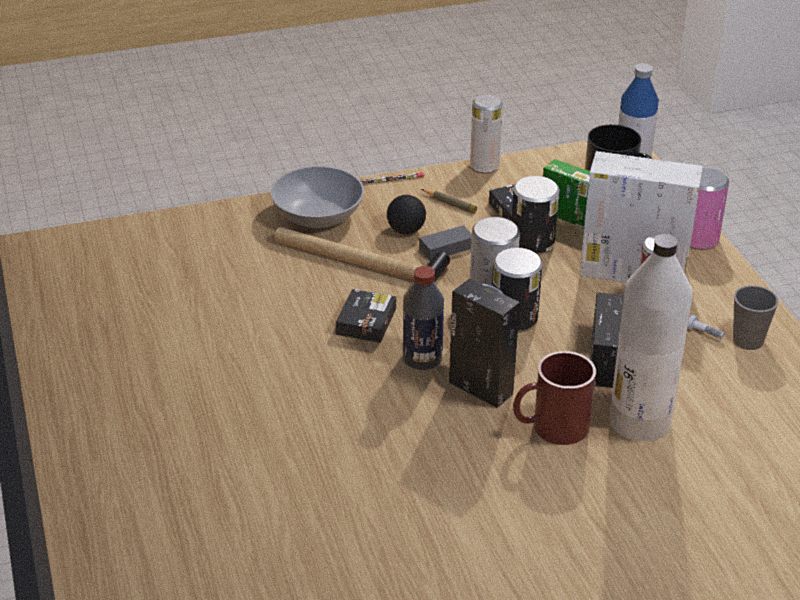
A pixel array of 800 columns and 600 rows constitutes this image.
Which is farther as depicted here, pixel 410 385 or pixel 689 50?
pixel 689 50

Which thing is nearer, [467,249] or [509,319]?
[509,319]

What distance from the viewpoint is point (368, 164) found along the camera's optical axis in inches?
167.77

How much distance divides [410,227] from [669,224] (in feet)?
1.401

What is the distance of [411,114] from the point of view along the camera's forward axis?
4.495 metres

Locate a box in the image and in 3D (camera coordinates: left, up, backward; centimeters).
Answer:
(635, 212), at (-36.4, 13.5, -223.9)

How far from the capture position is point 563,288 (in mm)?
2308

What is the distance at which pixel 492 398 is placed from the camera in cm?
207.4

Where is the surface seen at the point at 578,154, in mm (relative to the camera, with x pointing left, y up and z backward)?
(-324, 264, -2632)

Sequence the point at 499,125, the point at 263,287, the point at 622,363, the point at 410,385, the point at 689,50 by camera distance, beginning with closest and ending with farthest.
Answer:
the point at 622,363
the point at 410,385
the point at 263,287
the point at 499,125
the point at 689,50

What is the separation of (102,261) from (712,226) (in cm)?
99.6

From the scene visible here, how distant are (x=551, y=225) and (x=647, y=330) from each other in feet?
1.575

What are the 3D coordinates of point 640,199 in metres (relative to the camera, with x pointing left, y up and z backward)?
(-0.369, 0.154, -2.223)

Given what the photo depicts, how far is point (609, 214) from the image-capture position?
225.3 centimetres

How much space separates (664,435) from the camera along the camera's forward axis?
2034mm

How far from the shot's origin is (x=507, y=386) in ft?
6.811

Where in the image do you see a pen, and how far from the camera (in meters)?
[392,178], 2.552 meters

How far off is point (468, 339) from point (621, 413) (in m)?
0.237

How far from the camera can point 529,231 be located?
2351 mm
